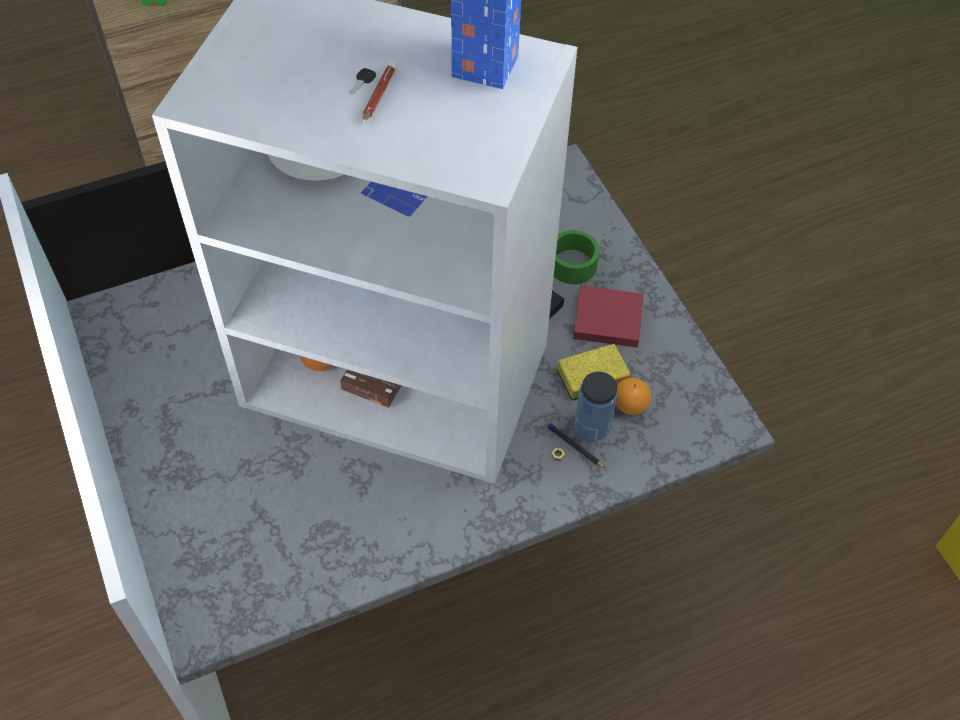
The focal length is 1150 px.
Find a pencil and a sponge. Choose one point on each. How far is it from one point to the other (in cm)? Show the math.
Pencil: pixel (575, 445), depth ~ 196.6 cm
Sponge: pixel (589, 363), depth ~ 203.6 cm
Gap in the image plane ~ 14.3 cm
Depth gap = 203.6 - 196.6 = 7.0 cm
Distance = sqrt(gap in the image plane**2 + depth gap**2) = sqrt(14.3**2 + 7.0**2) = 15.9 cm
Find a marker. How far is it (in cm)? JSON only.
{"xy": [379, 90], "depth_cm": 146.3}
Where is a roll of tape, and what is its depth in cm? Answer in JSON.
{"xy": [580, 245], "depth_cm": 220.8}
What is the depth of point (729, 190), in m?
3.530
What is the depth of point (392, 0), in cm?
341.6
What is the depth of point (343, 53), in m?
1.518
